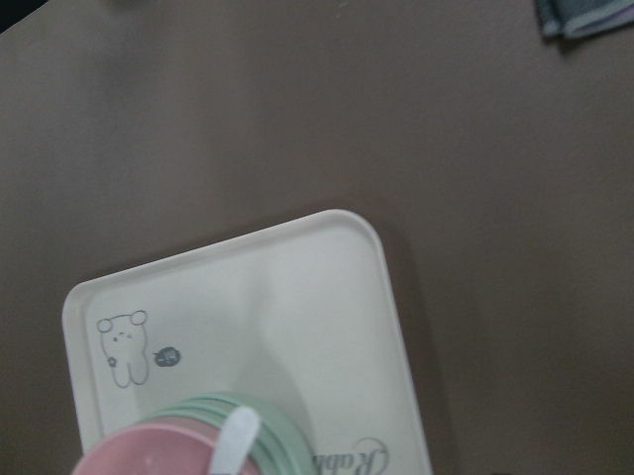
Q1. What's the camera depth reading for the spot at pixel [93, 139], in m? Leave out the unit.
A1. 0.417

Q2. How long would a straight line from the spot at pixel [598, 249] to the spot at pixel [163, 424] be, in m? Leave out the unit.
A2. 0.276

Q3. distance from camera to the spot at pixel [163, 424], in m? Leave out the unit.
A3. 0.279

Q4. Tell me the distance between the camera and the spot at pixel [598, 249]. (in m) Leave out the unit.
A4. 0.259

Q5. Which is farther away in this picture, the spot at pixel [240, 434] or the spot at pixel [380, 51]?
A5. spot at pixel [380, 51]

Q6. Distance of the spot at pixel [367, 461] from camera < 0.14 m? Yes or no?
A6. no

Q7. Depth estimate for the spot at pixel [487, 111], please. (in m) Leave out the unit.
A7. 0.282

